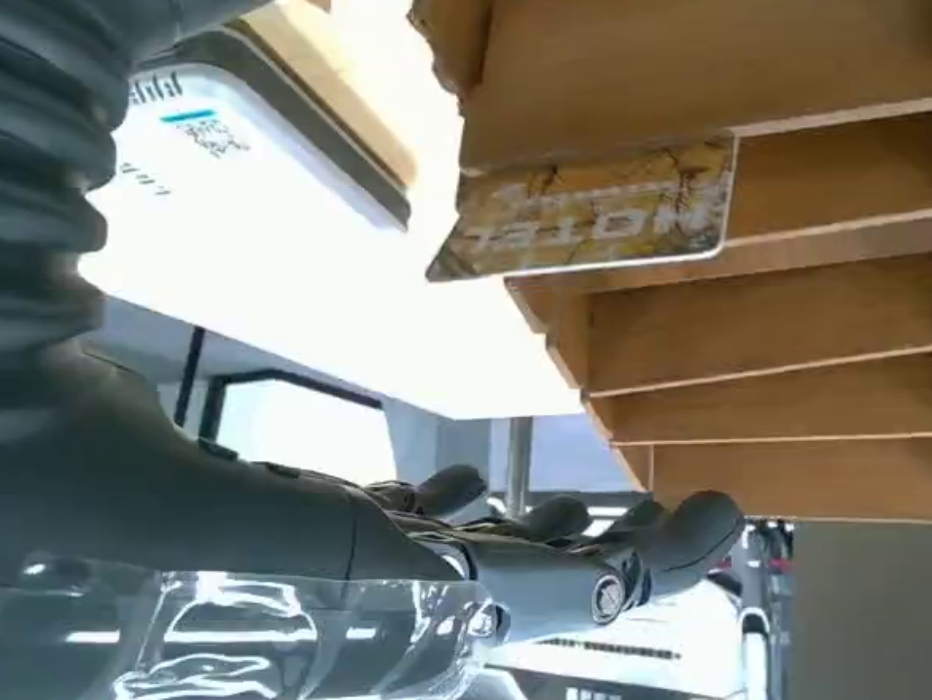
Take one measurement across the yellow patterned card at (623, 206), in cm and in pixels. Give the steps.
Physical size ≈ 5.3 cm
Endpoints: (456, 226), (731, 194)
Apparent size = sqrt((731 - 456)^2 + (226 - 194)^2) = 277 px
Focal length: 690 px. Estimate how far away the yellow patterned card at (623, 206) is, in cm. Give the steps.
Distance from the camera = focal length * physical size / apparent size = 690 * 5.3 / 277 = 13.2 cm
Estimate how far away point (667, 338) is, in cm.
20.0
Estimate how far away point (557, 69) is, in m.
0.149
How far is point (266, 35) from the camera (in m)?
0.231
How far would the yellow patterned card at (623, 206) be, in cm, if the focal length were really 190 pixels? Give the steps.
Distance from the camera = focal length * physical size / apparent size = 190 * 5.3 / 277 = 3.6 cm
